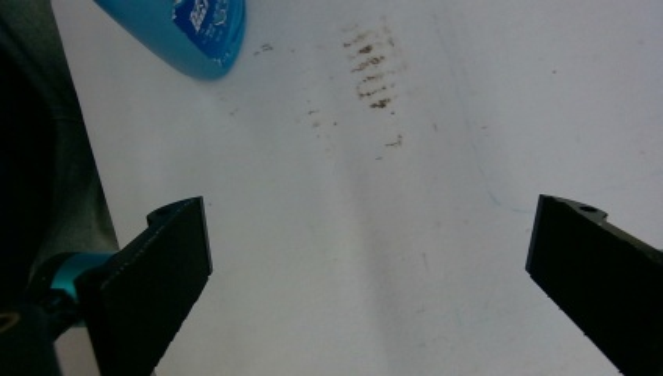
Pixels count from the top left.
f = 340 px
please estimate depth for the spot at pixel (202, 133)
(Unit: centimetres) about 27.8 centimetres
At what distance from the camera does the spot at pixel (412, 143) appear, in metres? about 0.273 metres
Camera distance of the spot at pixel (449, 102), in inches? about 10.7 inches
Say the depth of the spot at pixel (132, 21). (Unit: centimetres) about 18.0 centimetres
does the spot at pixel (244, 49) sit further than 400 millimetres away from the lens no
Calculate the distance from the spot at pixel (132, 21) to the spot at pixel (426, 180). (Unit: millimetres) about 221 millimetres
